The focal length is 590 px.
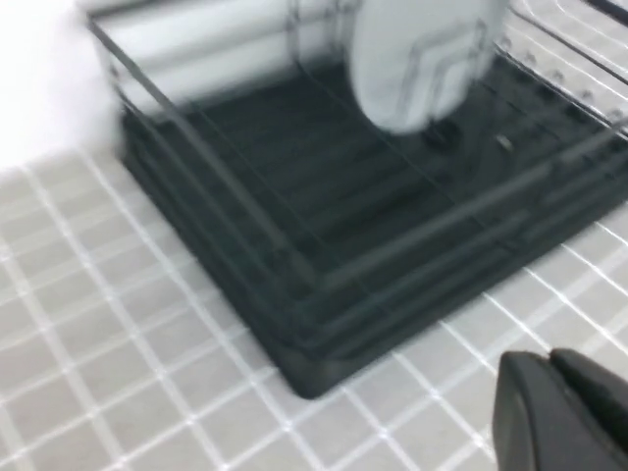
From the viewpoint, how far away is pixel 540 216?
1.735 feet

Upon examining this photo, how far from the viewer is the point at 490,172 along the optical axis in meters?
0.571

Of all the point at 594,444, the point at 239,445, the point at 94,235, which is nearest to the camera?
the point at 594,444

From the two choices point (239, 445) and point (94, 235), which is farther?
point (94, 235)

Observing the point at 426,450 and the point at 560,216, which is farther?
the point at 560,216

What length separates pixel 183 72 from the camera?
57.0 centimetres

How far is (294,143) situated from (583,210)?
275 millimetres

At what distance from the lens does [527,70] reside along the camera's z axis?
2.318 feet

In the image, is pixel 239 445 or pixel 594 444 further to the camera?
pixel 239 445

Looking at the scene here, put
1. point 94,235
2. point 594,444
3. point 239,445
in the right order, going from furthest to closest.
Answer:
point 94,235
point 239,445
point 594,444

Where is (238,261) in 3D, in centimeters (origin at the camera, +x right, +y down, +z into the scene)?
(-5.6, 1.4, 46.6)

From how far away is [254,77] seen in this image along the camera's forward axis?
0.624 metres

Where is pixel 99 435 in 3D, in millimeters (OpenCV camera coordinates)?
(-135, 123, 383)

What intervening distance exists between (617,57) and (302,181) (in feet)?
1.569

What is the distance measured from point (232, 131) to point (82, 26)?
16.5 centimetres

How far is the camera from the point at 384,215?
52.4 cm

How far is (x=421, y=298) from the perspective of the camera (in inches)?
17.99

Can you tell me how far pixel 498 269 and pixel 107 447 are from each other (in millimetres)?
318

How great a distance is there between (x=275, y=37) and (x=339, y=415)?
391 millimetres

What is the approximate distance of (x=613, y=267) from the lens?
1.654 ft

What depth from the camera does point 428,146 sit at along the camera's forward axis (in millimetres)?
595

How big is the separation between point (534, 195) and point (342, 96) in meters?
0.228

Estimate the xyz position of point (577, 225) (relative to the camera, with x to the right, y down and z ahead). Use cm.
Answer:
(23.6, -1.6, 52.7)
